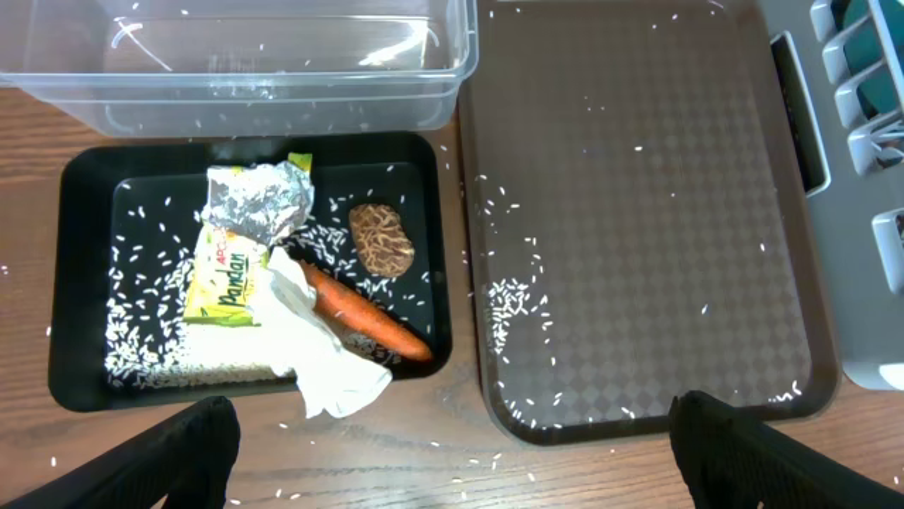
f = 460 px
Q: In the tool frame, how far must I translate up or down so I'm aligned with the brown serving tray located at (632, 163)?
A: For the arm to point straight at the brown serving tray located at (632, 163), its up/down shift in the tool frame is 3.4 cm down.
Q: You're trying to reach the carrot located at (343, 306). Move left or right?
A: The lateral correction needed for the carrot located at (343, 306) is to the left.
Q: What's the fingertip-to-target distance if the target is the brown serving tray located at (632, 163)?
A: The brown serving tray located at (632, 163) is located 36.8 cm from the end effector's fingertips.
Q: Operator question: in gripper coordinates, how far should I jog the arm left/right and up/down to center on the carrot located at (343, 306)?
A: The sideways and vertical offset from the gripper's axis to the carrot located at (343, 306) is 8.2 cm left and 11.0 cm down.
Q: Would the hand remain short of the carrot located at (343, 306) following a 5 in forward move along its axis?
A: yep
